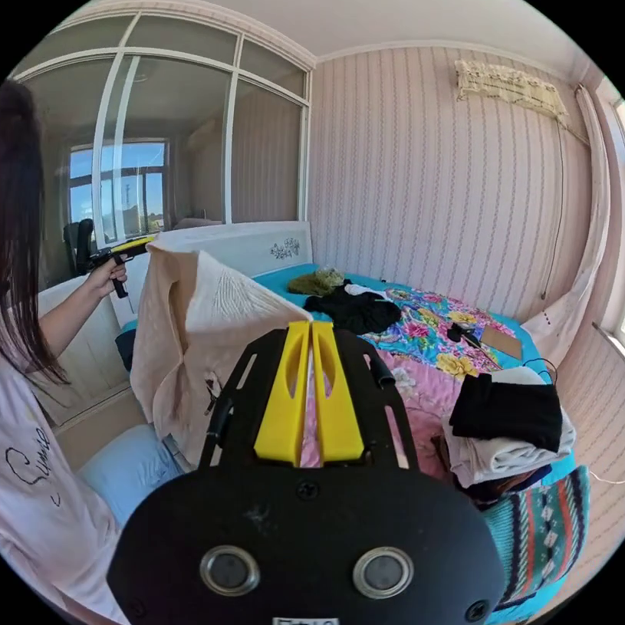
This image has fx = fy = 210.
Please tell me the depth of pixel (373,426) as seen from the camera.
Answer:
Close to 6.3 cm.
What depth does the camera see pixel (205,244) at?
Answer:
141.4 cm, roughly.
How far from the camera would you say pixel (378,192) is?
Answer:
Roughly 174.9 cm from the viewpoint.
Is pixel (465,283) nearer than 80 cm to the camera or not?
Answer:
No
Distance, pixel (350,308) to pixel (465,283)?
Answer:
The distance is about 115.6 cm.
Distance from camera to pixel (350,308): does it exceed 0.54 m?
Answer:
Yes
